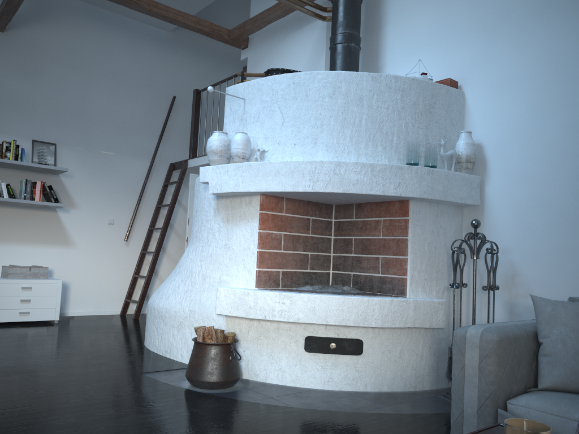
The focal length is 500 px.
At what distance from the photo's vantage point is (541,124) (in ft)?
11.6

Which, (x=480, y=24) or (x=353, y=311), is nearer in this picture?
(x=353, y=311)

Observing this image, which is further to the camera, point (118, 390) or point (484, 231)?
point (484, 231)

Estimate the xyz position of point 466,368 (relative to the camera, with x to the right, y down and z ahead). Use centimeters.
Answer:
(86, 73, 243)

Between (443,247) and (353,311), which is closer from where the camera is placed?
(353,311)

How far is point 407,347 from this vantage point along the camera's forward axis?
142 inches

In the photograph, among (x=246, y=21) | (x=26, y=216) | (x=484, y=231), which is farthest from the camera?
(x=26, y=216)

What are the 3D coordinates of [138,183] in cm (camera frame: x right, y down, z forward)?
(-218, -48, 725)

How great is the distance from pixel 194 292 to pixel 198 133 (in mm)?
3577

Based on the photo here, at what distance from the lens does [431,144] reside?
12.0ft

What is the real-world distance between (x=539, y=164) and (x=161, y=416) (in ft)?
9.75

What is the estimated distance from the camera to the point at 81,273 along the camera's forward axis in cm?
670

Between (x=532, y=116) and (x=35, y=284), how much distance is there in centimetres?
536

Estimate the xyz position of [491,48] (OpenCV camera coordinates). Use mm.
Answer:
(1567, -1312, 3899)

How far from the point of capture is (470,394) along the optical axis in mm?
2402

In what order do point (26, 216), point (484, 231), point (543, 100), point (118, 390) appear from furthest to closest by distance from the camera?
point (26, 216) → point (484, 231) → point (543, 100) → point (118, 390)

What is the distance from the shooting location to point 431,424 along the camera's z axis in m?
2.84

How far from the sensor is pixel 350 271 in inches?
160

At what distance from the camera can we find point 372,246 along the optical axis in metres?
3.91

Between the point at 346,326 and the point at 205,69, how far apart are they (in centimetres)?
575

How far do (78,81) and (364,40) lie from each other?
13.2 feet

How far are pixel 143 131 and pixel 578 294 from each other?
597 cm

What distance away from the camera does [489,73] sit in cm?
389
